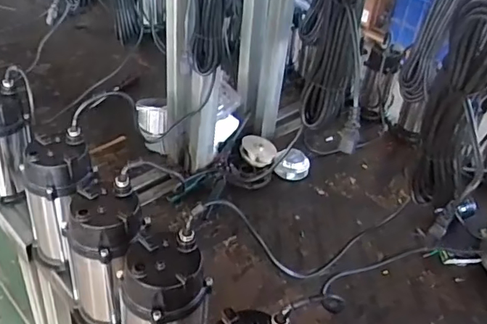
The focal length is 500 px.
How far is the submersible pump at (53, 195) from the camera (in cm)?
97.7
